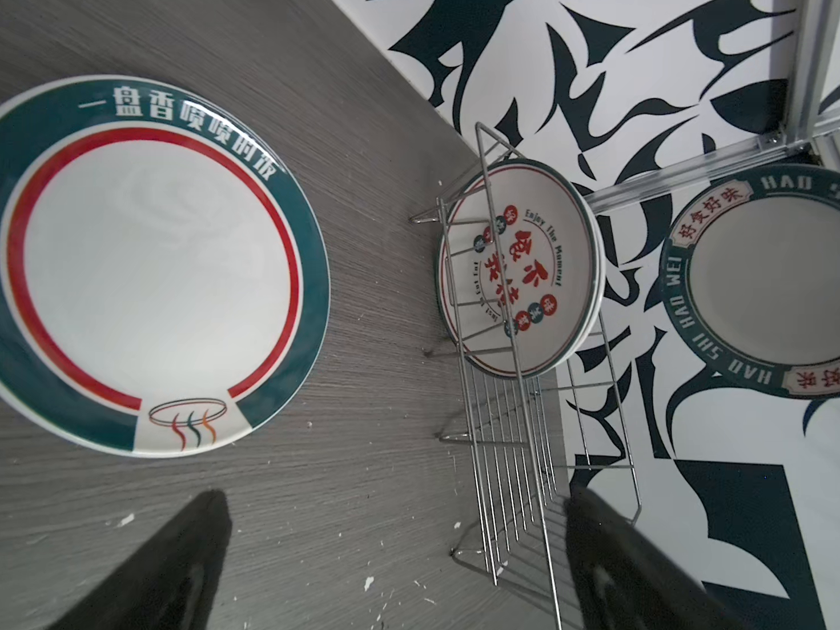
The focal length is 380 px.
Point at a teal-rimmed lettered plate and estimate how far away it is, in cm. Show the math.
Location: (792, 281)
Edges: (792, 164), (792, 397)
Span in pixels = 397 − 164 = 233 px
Actual span ≈ 19.5 cm
Distance from the camera = focal length × actual span / span in pixels = 380 × 19.5 / 233 = 31.8 cm
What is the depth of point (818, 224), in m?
0.323
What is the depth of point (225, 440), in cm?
21.7
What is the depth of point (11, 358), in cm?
16.2
